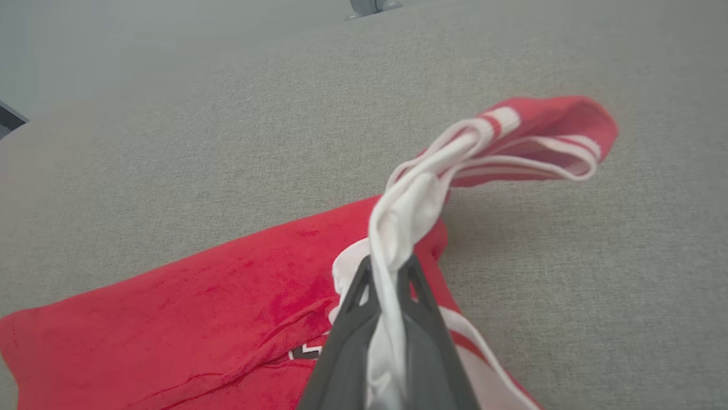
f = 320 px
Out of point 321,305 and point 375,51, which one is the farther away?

Point 375,51.

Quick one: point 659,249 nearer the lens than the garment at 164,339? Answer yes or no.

Yes.

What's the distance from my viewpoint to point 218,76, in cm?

37.2 centimetres.

